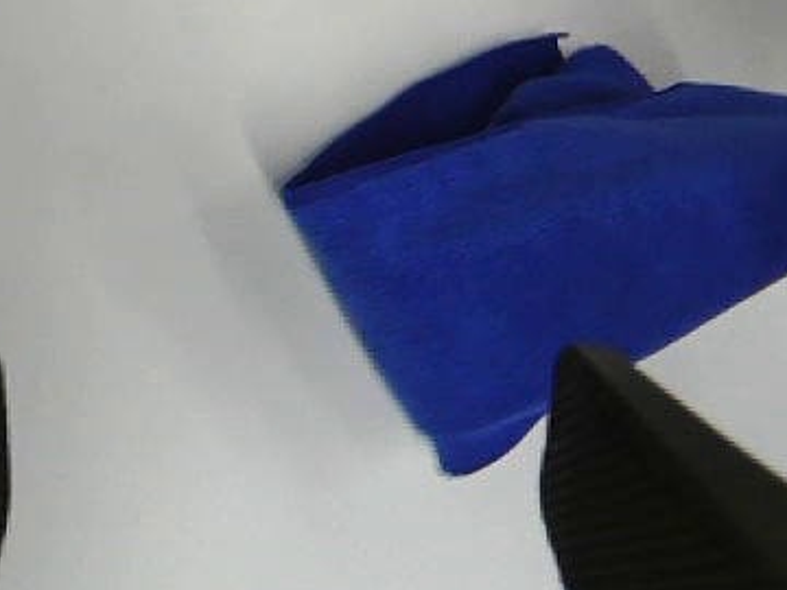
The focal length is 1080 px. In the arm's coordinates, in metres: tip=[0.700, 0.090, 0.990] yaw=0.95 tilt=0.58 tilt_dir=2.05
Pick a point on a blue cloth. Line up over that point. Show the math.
Blue cloth: at (534, 202)
Going straight down, the gripper lands at: (40, 340)
Gap right in the image ≈ 0.164 m
Gap up in the image ≈ 0.049 m
Image right, in the arm's axes = (cos(yaw), sin(yaw)) = (cos(0.95), sin(0.95)) = (0.582, 0.813)
Image up, in the arm's axes = (-sin(yaw), cos(yaw)) = (-0.813, 0.582)
Move = gap right * image right + gap up * image up = 0.164 * (0.582, 0.813) + 0.049 * (-0.813, 0.582) = (0.056, 0.162) m
Target = tip + move = (0.700, 0.090) + (0.056, 0.162) = (0.756, 0.252) m
Distance to move = sqrt(0.056^2 + 0.162^2) = 0.171 m
Lined up before moving (within 0.02 m)? 0.171 >= 0.02, so no
